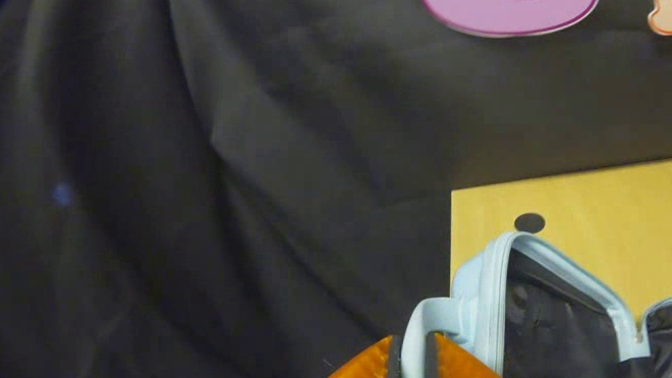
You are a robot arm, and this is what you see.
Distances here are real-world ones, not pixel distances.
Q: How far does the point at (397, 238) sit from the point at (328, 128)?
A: 31.5 cm
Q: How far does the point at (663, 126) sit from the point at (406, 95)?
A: 47.6 cm
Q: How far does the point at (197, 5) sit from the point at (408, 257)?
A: 75.2 cm
